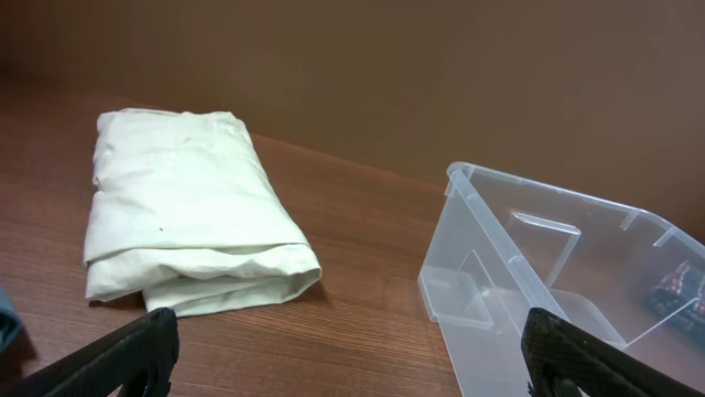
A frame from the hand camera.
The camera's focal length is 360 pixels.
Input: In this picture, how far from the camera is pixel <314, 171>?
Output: about 545 mm
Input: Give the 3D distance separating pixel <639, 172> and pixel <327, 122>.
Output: about 560 mm
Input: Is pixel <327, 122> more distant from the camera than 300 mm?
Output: yes
